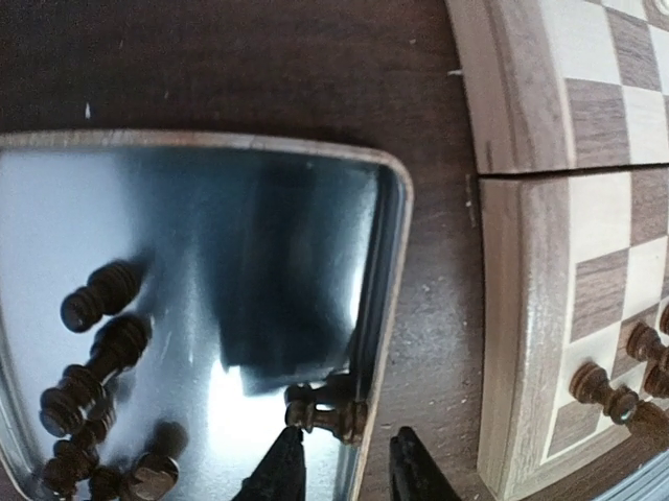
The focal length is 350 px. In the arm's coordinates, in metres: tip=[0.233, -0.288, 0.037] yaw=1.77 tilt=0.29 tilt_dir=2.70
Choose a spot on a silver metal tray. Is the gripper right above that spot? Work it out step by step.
Silver metal tray: pixel (209, 240)
Spot straight below the gripper: (339, 413)
Offset right in the image ~ -0.039 m
Offset up in the image ~ 0.057 m
Image right, in the arm's axes = (cos(yaw), sin(yaw)) = (cos(1.77), sin(1.77)) = (-0.198, 0.980)
Image up, in the arm's axes = (-sin(yaw), cos(yaw)) = (-0.980, -0.198)
Move = offset right * image right + offset up * image up = -0.039 * (-0.198, 0.980) + 0.057 * (-0.980, -0.198) = (-0.048, -0.050) m
Goal = tip + move = (0.233, -0.288) + (-0.048, -0.050) = (0.185, -0.338) m
Distance to move = sqrt((-0.048)**2 + (-0.050)**2) = 0.069 m
Lined up (within 0.02 m)? 0.069 >= 0.02, so no
